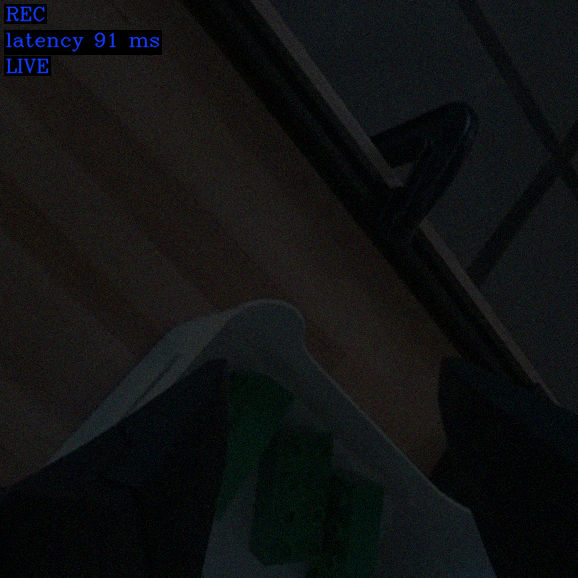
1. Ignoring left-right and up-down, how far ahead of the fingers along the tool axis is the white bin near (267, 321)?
Approximately 93 mm
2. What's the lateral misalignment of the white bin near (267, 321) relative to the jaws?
19 mm left
